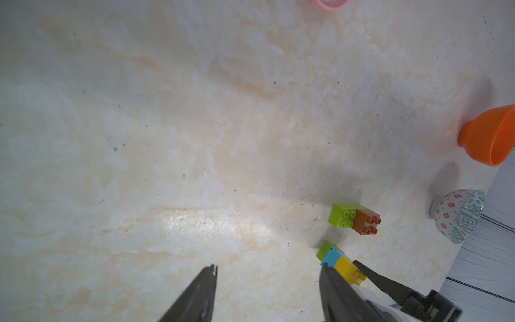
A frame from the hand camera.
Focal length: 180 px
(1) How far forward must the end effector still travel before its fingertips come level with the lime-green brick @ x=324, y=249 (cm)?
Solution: 14.4 centimeters
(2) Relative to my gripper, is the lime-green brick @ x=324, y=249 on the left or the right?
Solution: right
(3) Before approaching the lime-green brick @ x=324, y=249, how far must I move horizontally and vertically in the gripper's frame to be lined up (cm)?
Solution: 10.1 centimeters to the right, 15.4 centimeters down
